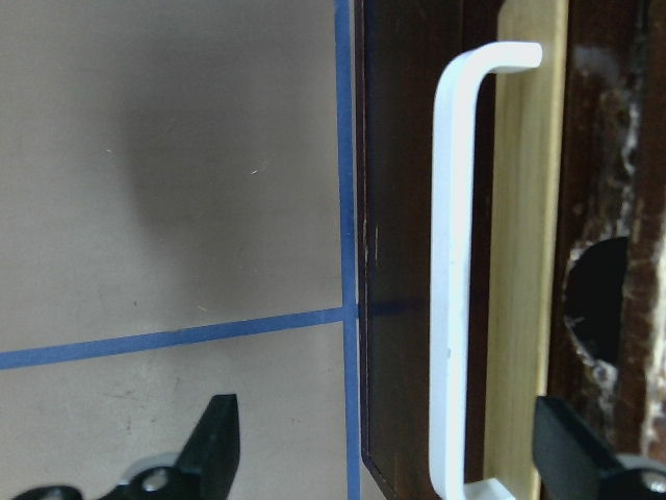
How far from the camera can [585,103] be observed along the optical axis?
0.14m

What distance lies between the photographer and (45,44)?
24.6 cm

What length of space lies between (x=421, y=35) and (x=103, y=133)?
0.17 m

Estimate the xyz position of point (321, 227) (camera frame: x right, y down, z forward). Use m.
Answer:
(-0.010, -0.016, 0.310)

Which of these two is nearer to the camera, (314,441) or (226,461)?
(226,461)

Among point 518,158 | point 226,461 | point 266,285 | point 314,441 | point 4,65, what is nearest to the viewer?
point 226,461

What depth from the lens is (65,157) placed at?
0.26 meters

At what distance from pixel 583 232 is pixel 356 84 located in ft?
0.64

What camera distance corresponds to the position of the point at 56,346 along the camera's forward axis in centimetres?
27.1

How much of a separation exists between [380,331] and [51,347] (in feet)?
0.62

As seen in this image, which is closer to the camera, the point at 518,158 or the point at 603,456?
the point at 603,456

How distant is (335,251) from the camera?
12.45 inches

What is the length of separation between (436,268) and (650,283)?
0.200ft

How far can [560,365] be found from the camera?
0.522 ft

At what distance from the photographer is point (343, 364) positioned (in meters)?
0.33

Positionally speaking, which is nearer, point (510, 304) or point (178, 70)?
point (510, 304)

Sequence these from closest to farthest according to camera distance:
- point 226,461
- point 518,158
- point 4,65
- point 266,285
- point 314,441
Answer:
point 226,461 < point 518,158 < point 4,65 < point 266,285 < point 314,441

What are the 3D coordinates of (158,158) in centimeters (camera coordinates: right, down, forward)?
(-10.0, -5.2, 27.2)

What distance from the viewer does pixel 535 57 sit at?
0.493ft

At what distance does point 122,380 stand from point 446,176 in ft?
0.77

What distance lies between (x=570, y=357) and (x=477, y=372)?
0.04 meters

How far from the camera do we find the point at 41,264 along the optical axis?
26.2 cm

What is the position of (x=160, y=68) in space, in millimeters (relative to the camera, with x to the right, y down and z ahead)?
(-96, -101, 265)
